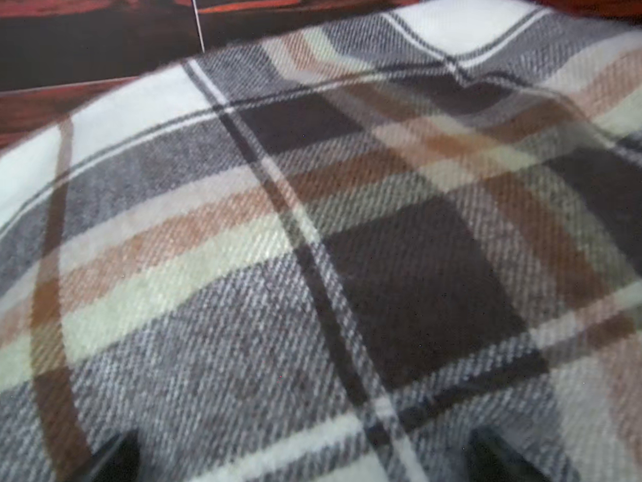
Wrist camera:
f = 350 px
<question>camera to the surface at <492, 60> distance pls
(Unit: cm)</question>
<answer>19.3 cm</answer>
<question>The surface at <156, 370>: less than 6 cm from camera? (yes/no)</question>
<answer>no</answer>
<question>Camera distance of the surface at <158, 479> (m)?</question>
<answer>0.083 m</answer>
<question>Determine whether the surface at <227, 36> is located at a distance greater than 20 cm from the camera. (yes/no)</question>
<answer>yes</answer>
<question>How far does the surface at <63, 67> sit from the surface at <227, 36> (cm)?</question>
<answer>19.5 cm</answer>
